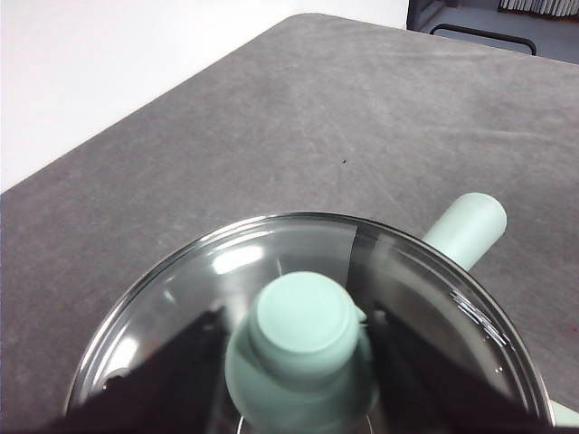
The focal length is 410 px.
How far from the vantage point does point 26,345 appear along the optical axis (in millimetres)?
309

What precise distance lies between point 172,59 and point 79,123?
158mm

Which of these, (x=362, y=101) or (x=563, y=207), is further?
(x=362, y=101)

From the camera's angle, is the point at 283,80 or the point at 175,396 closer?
the point at 175,396

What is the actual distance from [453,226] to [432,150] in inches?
10.40

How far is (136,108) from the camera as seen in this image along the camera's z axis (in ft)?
1.775

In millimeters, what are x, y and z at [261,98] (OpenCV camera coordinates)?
(-46, -162, 556)

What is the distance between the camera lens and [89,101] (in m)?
0.482

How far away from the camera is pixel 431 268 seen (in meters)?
0.170

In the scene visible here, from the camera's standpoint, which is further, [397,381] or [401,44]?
[401,44]

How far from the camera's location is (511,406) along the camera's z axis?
7.1cm

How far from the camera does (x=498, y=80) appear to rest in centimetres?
57.2

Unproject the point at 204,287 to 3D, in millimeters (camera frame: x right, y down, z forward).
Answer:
(-39, 30, 174)

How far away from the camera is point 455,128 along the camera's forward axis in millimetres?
493

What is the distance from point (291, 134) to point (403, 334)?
0.421 m

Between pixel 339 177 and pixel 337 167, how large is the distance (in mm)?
17

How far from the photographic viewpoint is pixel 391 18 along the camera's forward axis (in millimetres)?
1196

